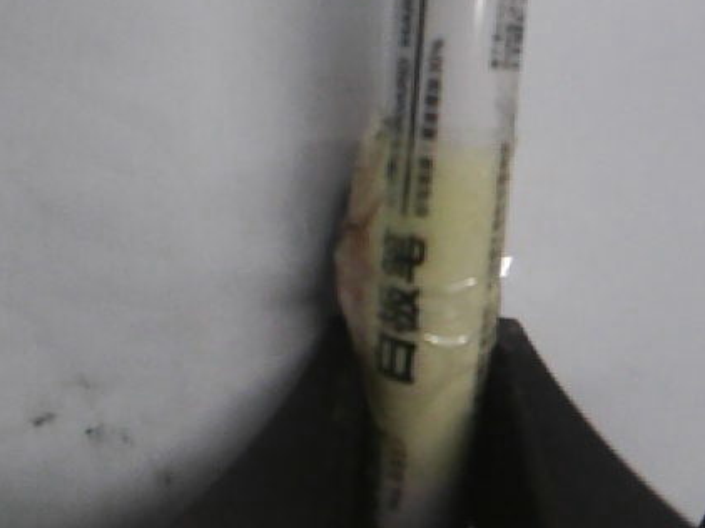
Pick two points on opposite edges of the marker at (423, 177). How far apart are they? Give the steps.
True size ≈ 2.0 cm
Endpoints: (354, 170), (509, 186)
Size in the image = sqrt((509 - 354)^2 + (186 - 170)^2) = 156 px
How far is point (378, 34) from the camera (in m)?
0.12
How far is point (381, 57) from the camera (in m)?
0.12
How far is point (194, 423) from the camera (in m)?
0.11
